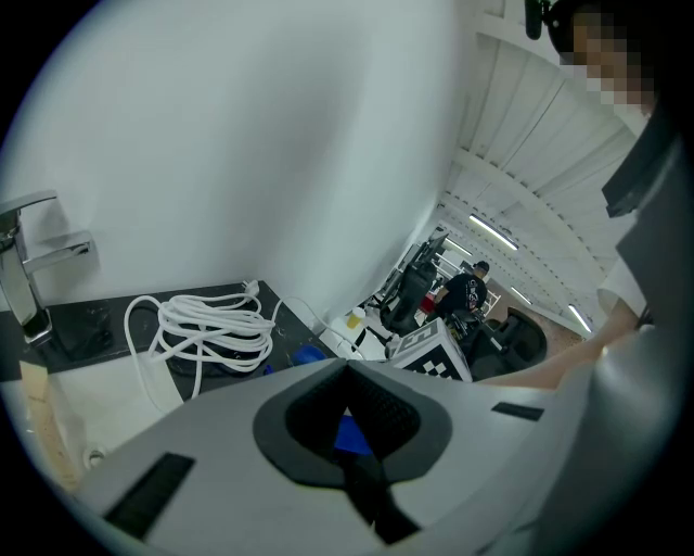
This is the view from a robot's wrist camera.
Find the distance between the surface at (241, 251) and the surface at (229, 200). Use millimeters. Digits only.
132
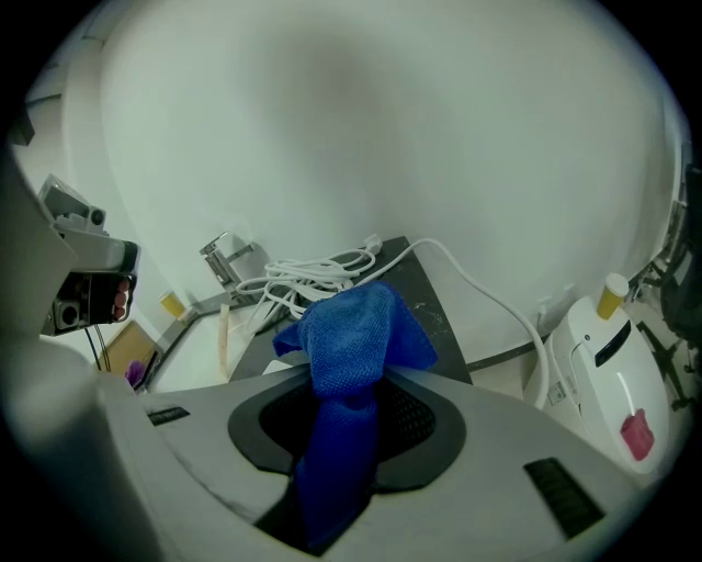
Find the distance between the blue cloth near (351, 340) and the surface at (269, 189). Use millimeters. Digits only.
428
